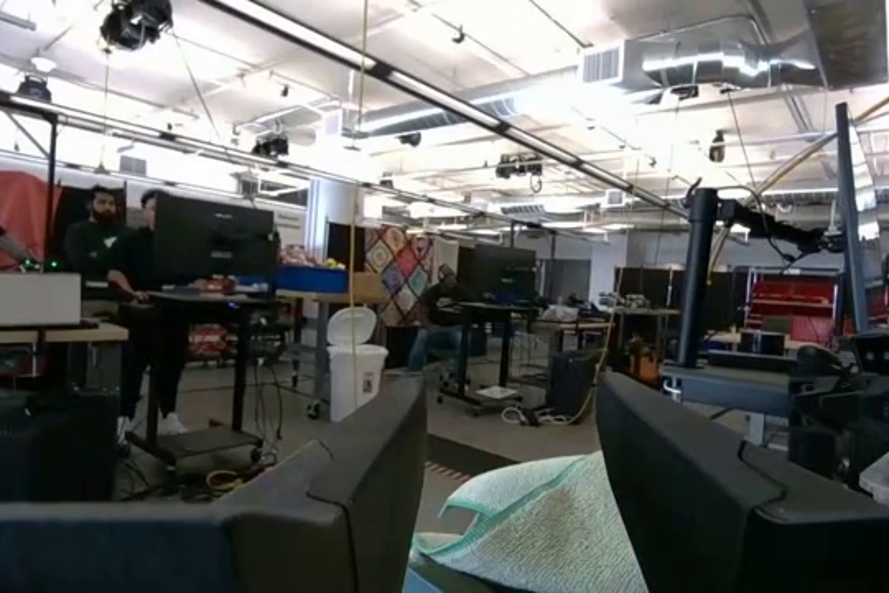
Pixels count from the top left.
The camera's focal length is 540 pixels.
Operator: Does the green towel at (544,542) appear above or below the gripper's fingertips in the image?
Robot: below
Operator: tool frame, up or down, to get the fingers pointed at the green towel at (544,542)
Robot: down
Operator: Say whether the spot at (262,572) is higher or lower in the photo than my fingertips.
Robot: lower
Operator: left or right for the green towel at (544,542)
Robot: right
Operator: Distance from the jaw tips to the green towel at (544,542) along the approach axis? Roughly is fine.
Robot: 14 cm
